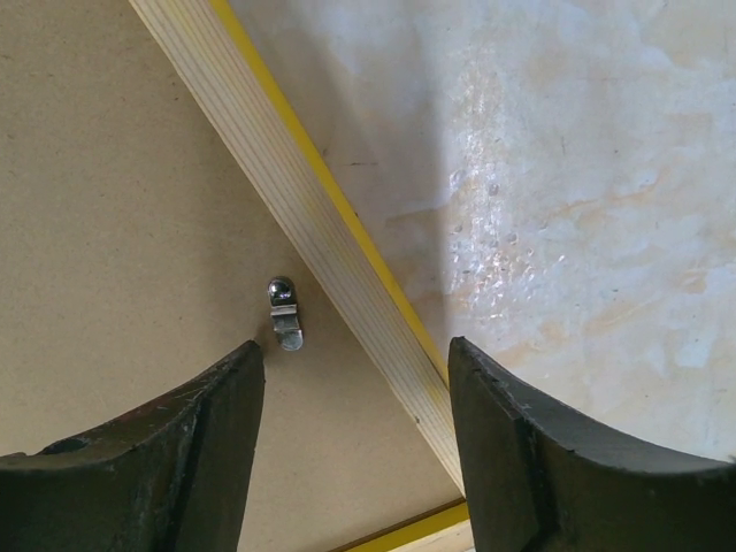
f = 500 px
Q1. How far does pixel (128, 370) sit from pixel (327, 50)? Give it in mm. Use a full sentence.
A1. Going straight from pixel (327, 50) to pixel (128, 370) covers 115 mm.

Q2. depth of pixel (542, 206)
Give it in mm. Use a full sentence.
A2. The distance between the lens and pixel (542, 206) is 145 mm.

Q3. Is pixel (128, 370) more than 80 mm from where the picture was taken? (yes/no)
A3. Yes

